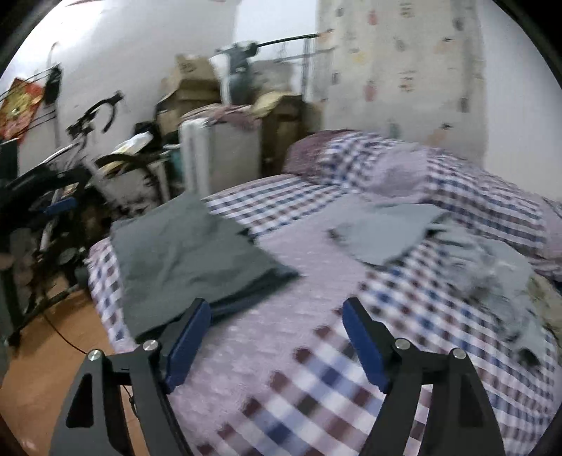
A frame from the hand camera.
Of the spot at <192, 353> and the spot at <192, 100>, the more distant from the viewpoint is the spot at <192, 100>.
Of the spot at <311, 393> and the spot at <200, 119>, the more distant from the viewpoint is the spot at <200, 119>.
Of the spot at <229, 298> and the spot at <371, 302>, the more distant from the viewpoint is the spot at <371, 302>.
In this image, the depth of the spot at <163, 139> is roughly 118.8 cm.
The spot at <192, 353> and the spot at <200, 119> sit about 108.3 cm from each other.
